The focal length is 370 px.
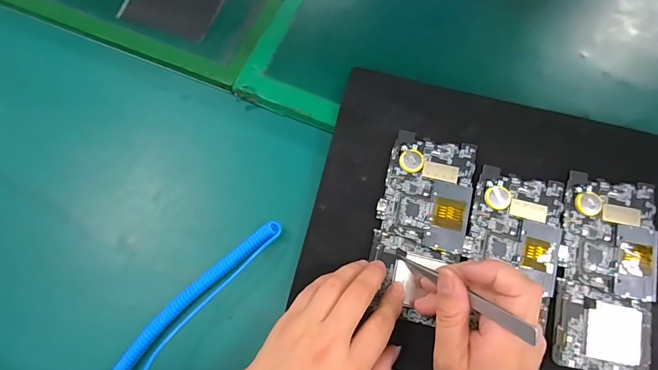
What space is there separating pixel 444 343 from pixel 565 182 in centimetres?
18.2

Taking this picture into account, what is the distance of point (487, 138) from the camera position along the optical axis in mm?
330

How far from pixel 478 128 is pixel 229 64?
9.69 inches

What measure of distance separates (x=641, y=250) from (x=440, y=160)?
0.175 m

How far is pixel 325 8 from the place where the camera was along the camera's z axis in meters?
0.403

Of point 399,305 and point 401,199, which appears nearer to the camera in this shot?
point 399,305

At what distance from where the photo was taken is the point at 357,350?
25.3 cm

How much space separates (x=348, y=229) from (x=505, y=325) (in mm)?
142

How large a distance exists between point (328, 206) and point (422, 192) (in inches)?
3.22

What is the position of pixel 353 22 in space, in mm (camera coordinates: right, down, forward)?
(27, -181, 414)

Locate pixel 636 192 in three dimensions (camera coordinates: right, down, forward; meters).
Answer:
(0.258, 0.006, 0.311)

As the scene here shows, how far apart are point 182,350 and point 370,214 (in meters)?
0.189

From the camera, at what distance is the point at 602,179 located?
315 millimetres

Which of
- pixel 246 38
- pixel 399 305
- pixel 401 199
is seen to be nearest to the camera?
pixel 399 305

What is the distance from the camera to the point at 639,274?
296 mm

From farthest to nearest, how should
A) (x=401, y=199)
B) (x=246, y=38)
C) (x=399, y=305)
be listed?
1. (x=246, y=38)
2. (x=401, y=199)
3. (x=399, y=305)

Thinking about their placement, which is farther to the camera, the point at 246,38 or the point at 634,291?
the point at 246,38

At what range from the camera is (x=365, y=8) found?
16.55 inches

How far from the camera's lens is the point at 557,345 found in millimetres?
293

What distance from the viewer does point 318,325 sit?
0.257 m

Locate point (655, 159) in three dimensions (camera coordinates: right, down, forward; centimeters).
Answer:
(28.2, -2.2, 32.0)

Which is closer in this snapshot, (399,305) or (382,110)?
(399,305)

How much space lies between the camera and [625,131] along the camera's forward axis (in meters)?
0.329
